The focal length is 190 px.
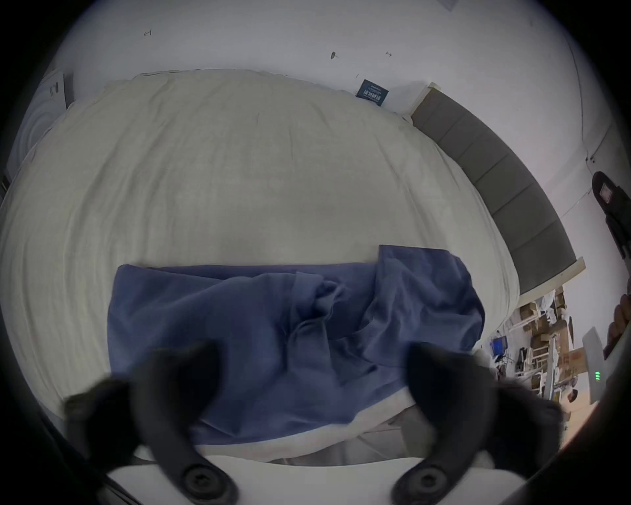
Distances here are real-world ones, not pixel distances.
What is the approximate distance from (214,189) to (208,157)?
64 mm

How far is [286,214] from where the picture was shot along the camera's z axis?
219 millimetres

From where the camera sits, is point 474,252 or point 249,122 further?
point 474,252

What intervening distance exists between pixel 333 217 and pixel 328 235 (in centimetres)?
3.1

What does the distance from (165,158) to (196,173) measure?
0.064 meters

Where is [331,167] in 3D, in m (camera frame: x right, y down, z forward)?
(0.027, -0.146, 0.294)

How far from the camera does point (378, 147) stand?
41.0 centimetres

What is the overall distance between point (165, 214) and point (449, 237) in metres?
0.505

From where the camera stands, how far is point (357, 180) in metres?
0.304

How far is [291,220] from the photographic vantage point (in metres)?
0.218

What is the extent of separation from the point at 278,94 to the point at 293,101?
57mm

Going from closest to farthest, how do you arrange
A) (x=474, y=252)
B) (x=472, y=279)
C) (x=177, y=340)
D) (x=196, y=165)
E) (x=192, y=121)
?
(x=177, y=340) < (x=196, y=165) < (x=192, y=121) < (x=472, y=279) < (x=474, y=252)

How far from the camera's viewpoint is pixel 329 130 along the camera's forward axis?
36.1cm

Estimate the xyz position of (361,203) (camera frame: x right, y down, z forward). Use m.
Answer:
(0.071, -0.078, 0.281)

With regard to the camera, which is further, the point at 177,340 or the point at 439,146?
the point at 439,146

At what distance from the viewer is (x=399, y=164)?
0.408 metres

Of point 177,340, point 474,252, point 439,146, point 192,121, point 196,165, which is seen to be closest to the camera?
point 177,340

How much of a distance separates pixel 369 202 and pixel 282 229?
6.29 inches

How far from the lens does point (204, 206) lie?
181 mm

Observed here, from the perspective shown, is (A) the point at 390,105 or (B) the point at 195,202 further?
(A) the point at 390,105

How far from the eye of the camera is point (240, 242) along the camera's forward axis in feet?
0.598

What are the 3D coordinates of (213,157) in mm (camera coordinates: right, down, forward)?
(-142, -132, 212)

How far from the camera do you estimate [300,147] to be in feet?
0.949
